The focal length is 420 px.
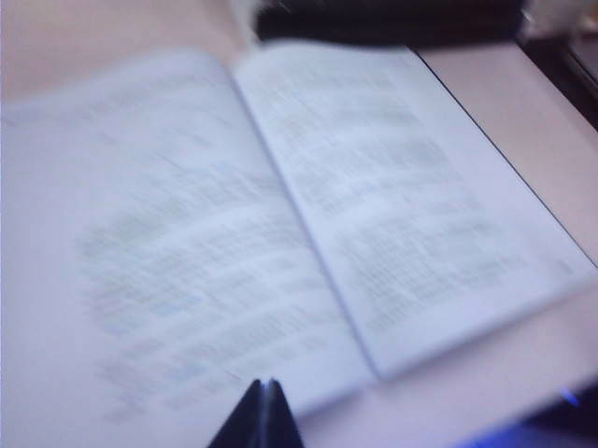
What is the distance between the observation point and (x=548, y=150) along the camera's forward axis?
1.185 ft

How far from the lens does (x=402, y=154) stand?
310 millimetres

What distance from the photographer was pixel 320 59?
35.2 centimetres

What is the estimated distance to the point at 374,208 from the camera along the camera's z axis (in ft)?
0.908

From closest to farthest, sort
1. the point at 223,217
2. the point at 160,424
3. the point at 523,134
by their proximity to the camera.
the point at 160,424, the point at 223,217, the point at 523,134

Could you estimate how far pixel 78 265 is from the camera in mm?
247

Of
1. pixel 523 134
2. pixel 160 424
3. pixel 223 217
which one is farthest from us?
pixel 523 134

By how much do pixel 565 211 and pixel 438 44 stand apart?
8.17 inches

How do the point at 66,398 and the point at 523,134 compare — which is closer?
the point at 66,398

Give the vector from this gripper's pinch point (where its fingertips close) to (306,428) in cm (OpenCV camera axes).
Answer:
(0.9, 6.5, 11.9)

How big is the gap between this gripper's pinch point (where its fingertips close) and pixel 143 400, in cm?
14.0

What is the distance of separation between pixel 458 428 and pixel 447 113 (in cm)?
24.0

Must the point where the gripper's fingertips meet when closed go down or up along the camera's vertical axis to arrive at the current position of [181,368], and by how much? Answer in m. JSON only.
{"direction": "down", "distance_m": 0.034}

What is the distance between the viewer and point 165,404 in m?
0.206

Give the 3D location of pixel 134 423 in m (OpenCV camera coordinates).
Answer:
(-0.081, 0.093, 0.200)

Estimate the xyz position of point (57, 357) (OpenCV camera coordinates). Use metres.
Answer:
(-0.127, 0.067, 0.218)

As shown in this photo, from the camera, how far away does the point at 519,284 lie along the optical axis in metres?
0.274

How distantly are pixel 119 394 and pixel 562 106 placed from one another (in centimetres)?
43.0

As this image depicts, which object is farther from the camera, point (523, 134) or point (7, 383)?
point (523, 134)

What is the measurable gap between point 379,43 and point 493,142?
0.136 metres

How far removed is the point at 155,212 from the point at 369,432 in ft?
0.584

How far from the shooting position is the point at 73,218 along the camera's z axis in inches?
10.36

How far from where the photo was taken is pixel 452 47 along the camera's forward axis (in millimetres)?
427

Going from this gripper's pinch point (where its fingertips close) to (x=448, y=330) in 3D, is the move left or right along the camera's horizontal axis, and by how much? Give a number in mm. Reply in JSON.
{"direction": "right", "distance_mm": 90}

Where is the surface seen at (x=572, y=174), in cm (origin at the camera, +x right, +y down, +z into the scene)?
(21.7, -4.2, 34.9)

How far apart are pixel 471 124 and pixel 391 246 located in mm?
157

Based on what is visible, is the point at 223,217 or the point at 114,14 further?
the point at 114,14
